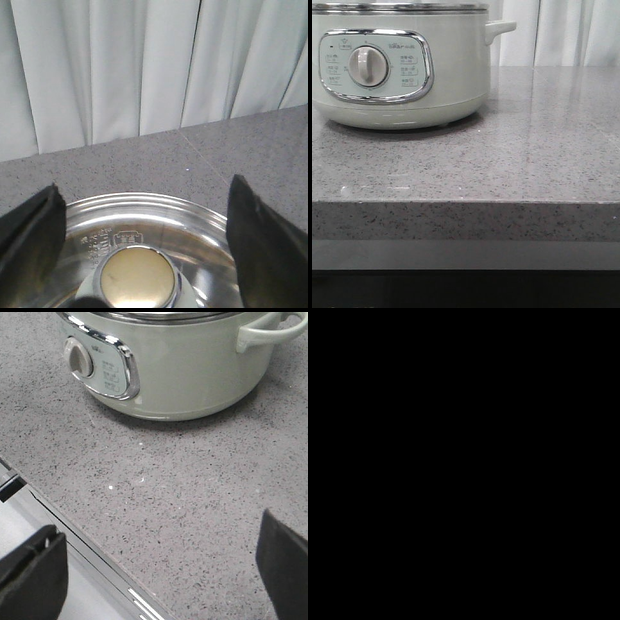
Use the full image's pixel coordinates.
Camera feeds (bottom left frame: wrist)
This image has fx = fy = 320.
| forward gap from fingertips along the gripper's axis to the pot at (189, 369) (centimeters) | 20.0 |
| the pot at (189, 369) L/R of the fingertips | right |
